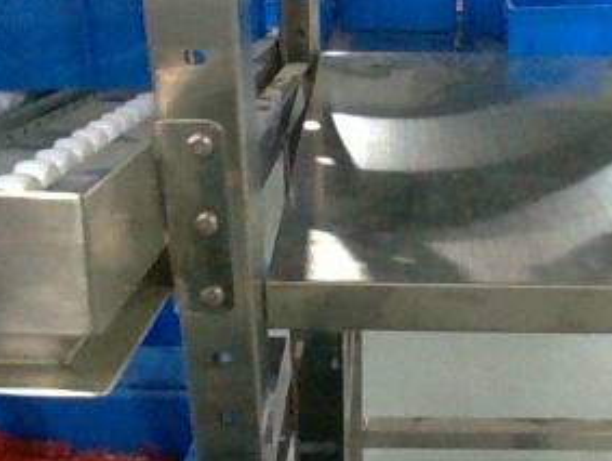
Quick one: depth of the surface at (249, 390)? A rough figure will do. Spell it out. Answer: twenty-three inches
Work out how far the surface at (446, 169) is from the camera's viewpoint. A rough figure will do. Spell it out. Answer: thirty-one inches
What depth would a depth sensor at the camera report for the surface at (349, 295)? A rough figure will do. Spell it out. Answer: twenty-three inches
